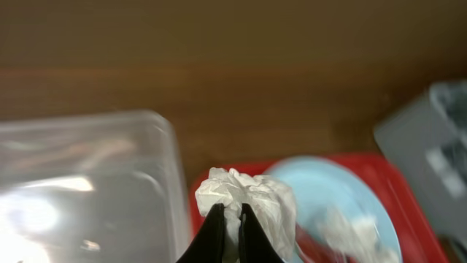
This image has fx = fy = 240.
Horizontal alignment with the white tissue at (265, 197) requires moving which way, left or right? Right
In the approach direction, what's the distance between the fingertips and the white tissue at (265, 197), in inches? About 0.6 in
